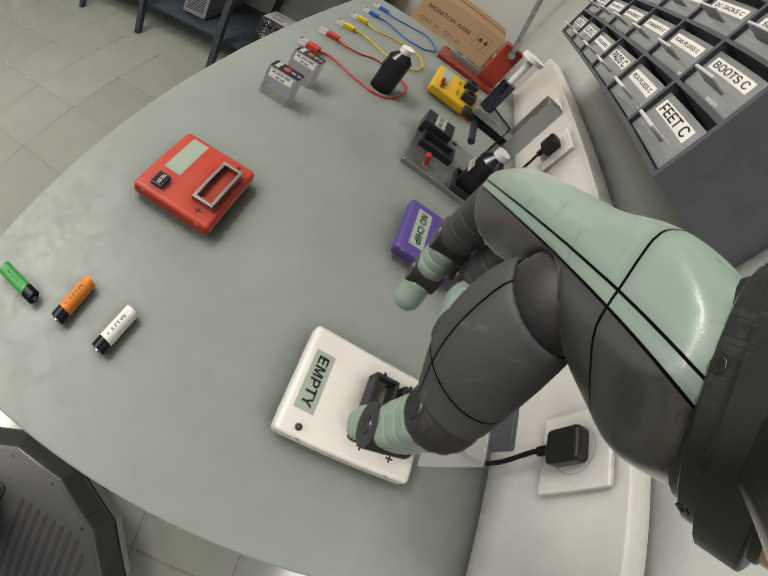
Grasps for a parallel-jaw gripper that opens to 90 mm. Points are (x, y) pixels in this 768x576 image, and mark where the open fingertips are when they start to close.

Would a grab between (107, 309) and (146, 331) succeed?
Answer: Yes

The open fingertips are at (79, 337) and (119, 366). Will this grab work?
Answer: Yes

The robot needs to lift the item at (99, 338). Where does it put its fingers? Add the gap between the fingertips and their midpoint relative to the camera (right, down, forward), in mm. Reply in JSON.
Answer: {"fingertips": [[101, 319], [129, 345]], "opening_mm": 35, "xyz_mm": [-231, 39, 266]}

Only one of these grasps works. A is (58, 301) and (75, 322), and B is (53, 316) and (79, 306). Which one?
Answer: A

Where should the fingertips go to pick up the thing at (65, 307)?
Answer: [[62, 291], [87, 314]]

